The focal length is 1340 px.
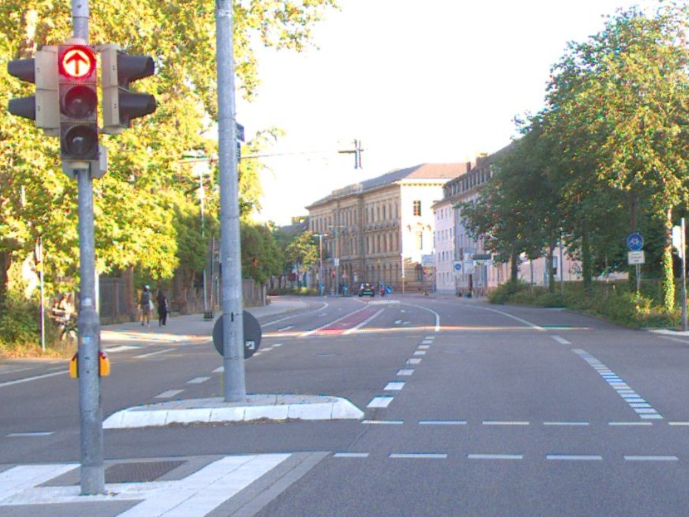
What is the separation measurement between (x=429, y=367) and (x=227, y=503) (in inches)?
600

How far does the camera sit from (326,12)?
43.4 meters

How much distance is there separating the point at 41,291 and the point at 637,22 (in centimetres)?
1970

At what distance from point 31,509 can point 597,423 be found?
6.81m

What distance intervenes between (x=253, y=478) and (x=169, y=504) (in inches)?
48.6

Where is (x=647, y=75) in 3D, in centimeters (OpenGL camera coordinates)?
(932, 544, -4079)

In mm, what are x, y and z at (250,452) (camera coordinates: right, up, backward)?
(-854, -1714, -12644)

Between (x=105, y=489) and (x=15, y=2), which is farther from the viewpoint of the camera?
(x=15, y=2)

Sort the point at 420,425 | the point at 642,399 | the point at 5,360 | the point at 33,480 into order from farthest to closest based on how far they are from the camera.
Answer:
1. the point at 5,360
2. the point at 642,399
3. the point at 420,425
4. the point at 33,480

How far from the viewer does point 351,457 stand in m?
11.9

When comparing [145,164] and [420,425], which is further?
[145,164]

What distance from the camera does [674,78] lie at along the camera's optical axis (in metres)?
40.0

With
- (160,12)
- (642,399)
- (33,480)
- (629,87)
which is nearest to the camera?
(33,480)

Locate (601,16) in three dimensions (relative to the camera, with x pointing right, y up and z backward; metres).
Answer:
(9.46, 8.59, -49.09)

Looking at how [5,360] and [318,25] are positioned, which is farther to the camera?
[318,25]

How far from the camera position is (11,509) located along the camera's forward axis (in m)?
9.88

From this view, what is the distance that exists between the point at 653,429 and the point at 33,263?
90.7ft

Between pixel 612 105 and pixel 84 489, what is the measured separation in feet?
112

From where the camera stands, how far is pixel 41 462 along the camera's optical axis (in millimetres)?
13014

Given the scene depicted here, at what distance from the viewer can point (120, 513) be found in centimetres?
940

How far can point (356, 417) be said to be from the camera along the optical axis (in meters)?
15.4

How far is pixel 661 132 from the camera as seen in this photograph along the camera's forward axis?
4329 cm

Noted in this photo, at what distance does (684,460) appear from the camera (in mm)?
11503
